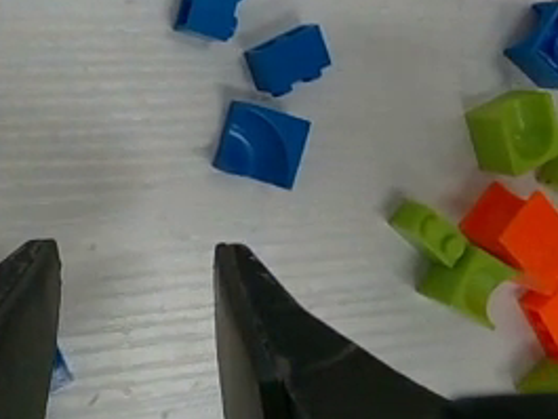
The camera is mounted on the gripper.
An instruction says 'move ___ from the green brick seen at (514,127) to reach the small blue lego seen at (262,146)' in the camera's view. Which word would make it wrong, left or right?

Right

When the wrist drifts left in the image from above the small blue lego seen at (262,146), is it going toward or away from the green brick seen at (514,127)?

Away from

